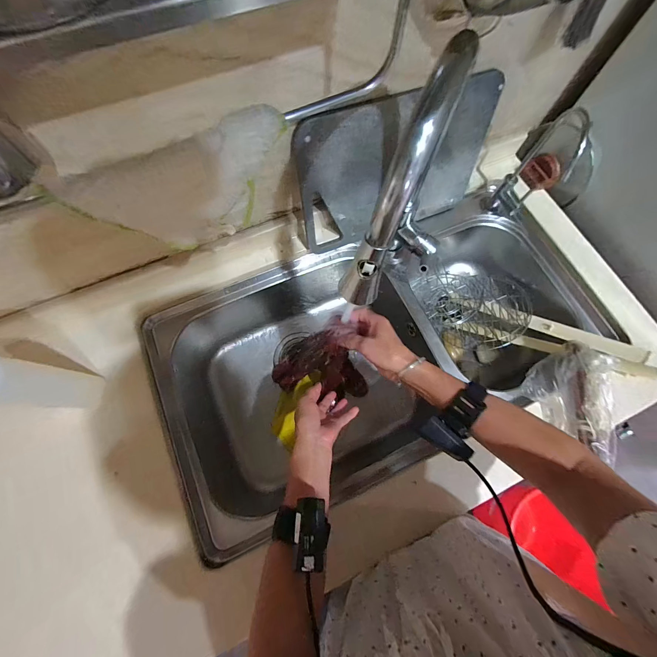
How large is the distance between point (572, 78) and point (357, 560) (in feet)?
3.077

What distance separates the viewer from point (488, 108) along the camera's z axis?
1.686 ft

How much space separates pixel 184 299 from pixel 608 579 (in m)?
0.659

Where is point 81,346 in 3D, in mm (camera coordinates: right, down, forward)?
(-439, 33, 529)

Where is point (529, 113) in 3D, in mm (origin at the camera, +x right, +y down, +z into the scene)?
(417, -448, 618)

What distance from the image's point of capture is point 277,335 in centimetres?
76.1

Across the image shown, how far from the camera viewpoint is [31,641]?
80.8 centimetres

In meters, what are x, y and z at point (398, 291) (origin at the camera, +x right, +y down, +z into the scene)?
(0.146, -0.078, 0.623)

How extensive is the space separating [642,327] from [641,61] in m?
0.480

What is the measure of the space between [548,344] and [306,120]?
2.014 feet

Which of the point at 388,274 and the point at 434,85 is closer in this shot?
the point at 434,85

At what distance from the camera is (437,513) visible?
1.504 feet

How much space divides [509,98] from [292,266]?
1.707ft

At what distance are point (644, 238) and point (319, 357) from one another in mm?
736

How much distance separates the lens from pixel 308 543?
0.328m

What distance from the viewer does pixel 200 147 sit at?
0.280 m

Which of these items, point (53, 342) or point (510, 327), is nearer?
point (53, 342)

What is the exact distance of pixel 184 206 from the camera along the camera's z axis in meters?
0.317

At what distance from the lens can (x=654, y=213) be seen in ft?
1.920

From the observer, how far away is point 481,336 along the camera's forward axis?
2.247 ft

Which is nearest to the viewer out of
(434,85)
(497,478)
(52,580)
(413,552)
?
(434,85)

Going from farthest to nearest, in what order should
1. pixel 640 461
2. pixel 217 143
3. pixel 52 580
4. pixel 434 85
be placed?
pixel 640 461 → pixel 52 580 → pixel 217 143 → pixel 434 85
